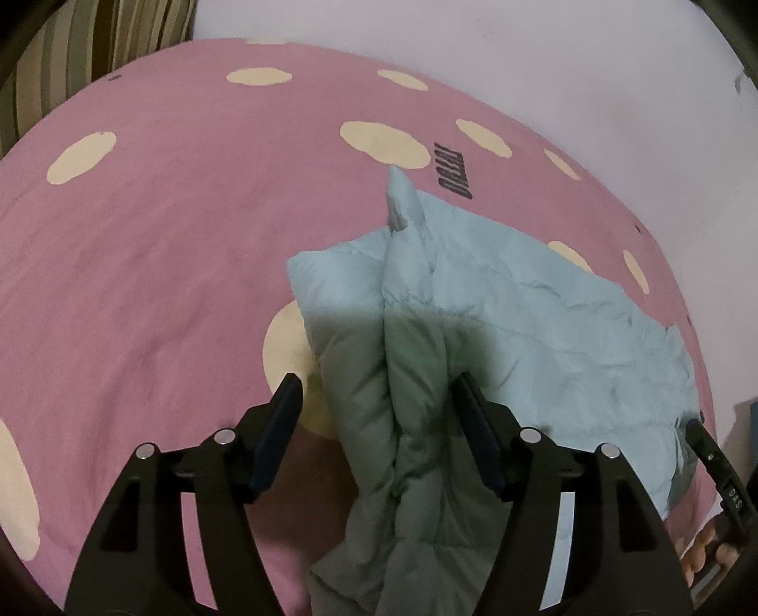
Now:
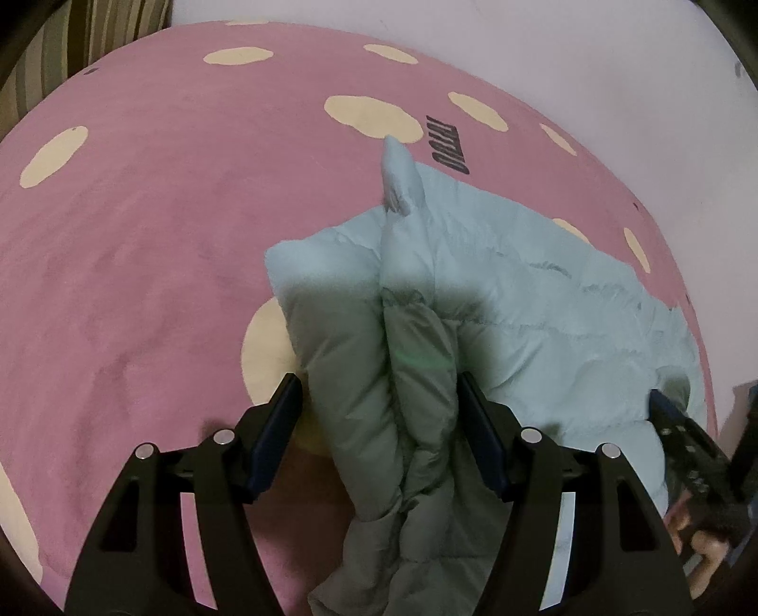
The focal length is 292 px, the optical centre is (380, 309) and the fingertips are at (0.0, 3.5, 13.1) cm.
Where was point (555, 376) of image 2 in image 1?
[545, 383]
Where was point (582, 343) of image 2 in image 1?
[571, 356]
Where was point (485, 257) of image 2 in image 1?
[479, 273]
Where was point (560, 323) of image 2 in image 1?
[547, 336]
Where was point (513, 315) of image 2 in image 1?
[503, 325]
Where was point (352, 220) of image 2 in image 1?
[364, 236]
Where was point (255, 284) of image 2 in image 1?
[277, 288]
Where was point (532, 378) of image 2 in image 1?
[524, 383]
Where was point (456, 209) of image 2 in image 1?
[453, 231]
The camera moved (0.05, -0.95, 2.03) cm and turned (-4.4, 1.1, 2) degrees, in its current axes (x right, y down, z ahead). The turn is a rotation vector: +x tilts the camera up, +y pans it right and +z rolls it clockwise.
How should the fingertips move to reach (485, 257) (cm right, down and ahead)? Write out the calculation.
In image 1: (479, 273)
Lens distortion: too large to triangulate
Depth by eye ≈ 16.4 cm
Right of the camera ≈ 6.3 cm
Down from the camera ≈ -3.1 cm
From the fingertips = (right, down, depth) - fingertips = (6.3, -3.1, 16.4) - (0.0, 3.5, 13.1) = (6.3, -6.6, 3.3) cm
Between the fingers? no
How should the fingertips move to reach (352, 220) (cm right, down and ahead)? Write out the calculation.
In image 1: (364, 236)
Lens distortion: small
Without the rotation = (364, 236) rotated by (4.4, -1.1, -2) degrees = (355, 212)
Disparity in y = 212 - 220 = -8 px, too small to triangulate
Depth by eye ≈ 15.6 cm
Right of the camera = (x - centre x) · depth / focal length = (352 - 380) · 15.6 / 292 = -1.5 cm
Down from the camera = (y - centre y) · depth / focal length = (220 - 309) · 15.6 / 292 = -4.8 cm
From the fingertips = (right, down, depth) - fingertips = (-1.5, -4.8, 15.6) - (0.0, 3.5, 13.1) = (-1.5, -8.3, 2.5) cm
Between the fingers? no
